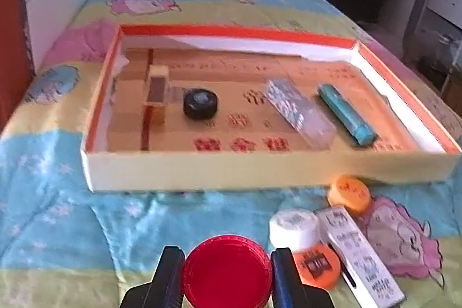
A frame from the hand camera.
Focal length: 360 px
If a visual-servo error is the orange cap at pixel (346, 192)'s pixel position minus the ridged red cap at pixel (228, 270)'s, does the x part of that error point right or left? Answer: right
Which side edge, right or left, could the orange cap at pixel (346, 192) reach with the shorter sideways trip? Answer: right
